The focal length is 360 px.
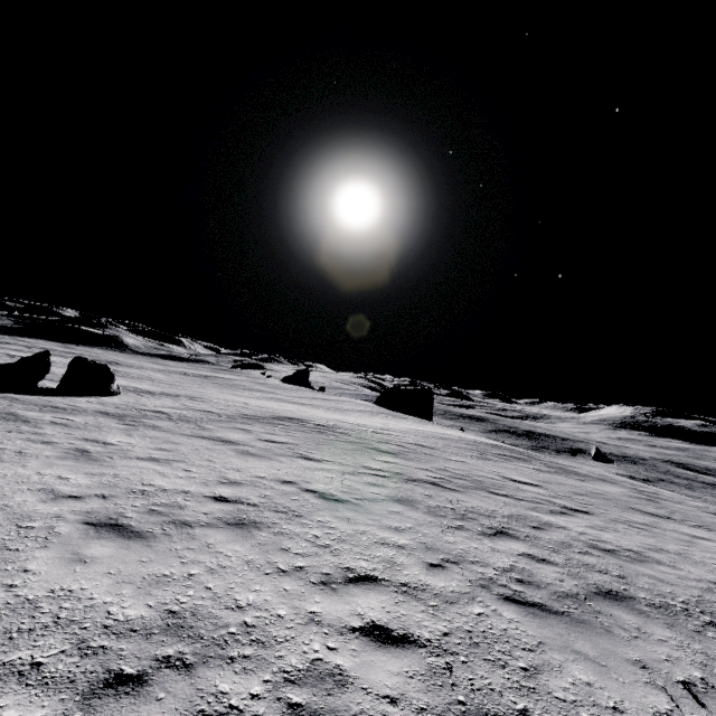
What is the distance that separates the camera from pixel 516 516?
8.88m

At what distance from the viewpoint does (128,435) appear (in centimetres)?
1081

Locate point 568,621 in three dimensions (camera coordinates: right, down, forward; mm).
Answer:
(2685, 3355, 4559)

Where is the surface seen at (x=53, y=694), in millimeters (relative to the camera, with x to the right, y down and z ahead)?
(-2132, 2351, 2504)

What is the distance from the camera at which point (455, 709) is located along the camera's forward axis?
9.61 ft

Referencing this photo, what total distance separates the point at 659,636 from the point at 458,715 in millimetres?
3646

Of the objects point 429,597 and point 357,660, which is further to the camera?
point 429,597

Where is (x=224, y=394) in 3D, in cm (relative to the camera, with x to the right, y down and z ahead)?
(-1498, 408, 4012)

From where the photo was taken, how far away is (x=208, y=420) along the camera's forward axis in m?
17.0

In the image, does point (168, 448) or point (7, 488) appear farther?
point (168, 448)

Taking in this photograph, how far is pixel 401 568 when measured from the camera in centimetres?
519

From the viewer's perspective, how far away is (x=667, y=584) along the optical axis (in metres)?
6.38

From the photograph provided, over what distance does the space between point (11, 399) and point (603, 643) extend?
19.2 m

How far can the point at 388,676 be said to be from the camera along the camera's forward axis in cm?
316

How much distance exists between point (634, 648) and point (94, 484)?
8.35 metres

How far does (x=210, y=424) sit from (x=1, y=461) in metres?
8.81

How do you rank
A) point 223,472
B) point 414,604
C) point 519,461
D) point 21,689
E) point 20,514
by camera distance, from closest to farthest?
point 21,689, point 414,604, point 20,514, point 223,472, point 519,461

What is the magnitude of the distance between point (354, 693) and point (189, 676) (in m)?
1.32

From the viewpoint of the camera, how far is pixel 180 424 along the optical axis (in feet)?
47.1

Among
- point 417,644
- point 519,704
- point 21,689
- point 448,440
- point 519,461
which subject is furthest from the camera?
point 448,440

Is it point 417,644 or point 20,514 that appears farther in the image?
point 20,514

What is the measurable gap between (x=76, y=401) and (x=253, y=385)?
170ft

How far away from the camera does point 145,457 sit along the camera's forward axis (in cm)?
873
